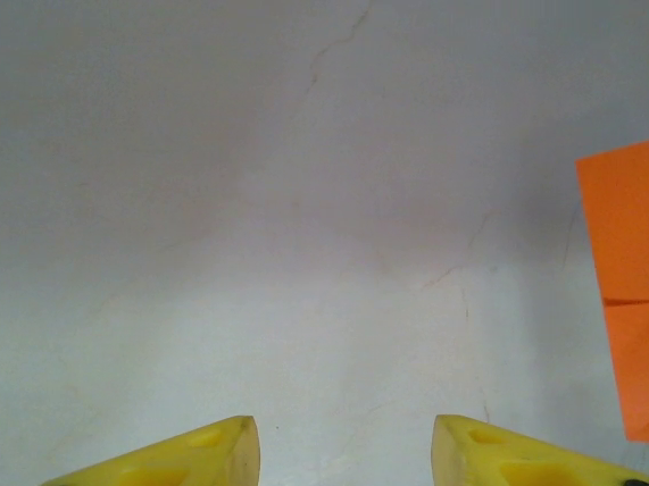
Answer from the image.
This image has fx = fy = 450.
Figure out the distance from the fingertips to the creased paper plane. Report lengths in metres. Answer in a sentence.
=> The distance from the fingertips to the creased paper plane is 0.274m.
